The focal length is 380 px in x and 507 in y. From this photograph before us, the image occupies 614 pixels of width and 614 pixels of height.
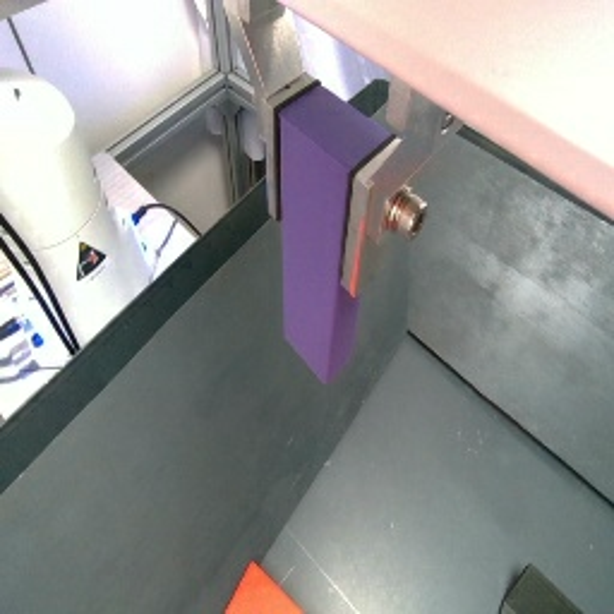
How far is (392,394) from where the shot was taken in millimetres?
482

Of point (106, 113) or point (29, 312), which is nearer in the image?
point (29, 312)

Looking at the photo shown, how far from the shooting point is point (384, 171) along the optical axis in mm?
114

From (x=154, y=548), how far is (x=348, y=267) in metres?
0.289

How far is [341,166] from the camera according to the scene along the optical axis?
0.118 metres

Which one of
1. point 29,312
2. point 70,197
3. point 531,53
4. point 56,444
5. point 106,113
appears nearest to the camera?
point 531,53

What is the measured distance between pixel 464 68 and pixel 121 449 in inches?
12.57

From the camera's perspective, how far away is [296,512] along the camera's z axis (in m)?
0.416

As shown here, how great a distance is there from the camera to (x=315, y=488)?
0.428m

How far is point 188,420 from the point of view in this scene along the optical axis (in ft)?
1.114

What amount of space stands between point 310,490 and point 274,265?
0.197m

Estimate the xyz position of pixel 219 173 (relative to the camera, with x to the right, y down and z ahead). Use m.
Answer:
(-0.223, -0.284, 1.044)

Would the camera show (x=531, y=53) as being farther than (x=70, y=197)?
No

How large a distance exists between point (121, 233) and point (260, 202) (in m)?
0.175

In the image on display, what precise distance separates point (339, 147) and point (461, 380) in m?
0.437

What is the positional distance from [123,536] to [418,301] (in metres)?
0.396

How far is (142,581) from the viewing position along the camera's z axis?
1.045 ft

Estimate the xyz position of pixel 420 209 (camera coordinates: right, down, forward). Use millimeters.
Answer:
(36, -23, 113)

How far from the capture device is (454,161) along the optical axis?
48.9cm

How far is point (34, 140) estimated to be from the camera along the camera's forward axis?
326 millimetres

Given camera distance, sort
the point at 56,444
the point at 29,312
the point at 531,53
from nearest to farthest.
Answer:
the point at 531,53 → the point at 56,444 → the point at 29,312

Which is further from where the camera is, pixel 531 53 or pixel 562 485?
pixel 562 485

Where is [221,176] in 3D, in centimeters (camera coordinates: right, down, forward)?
(-21.9, -28.1, 105.5)
